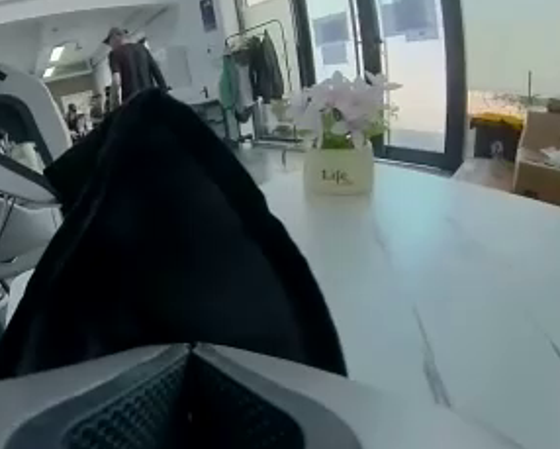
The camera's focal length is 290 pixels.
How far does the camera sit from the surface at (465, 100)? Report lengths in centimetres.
227.5 centimetres

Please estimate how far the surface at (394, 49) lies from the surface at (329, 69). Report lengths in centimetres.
73.2 centimetres

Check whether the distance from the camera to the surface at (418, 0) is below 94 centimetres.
no

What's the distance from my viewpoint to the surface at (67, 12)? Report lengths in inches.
103.1 inches

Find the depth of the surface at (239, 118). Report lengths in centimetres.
361.9 centimetres

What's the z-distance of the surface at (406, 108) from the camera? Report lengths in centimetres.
268.9 centimetres

